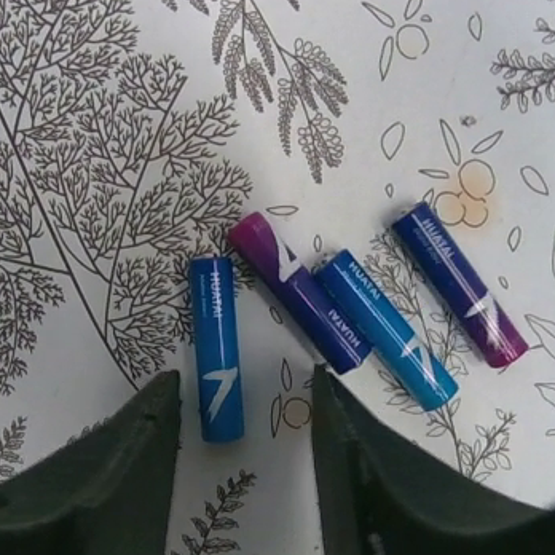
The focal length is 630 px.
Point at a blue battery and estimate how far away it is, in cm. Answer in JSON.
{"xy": [212, 291], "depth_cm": 14.5}
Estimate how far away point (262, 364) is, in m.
0.153
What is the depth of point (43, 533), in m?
0.053
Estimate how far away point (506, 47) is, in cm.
15.1
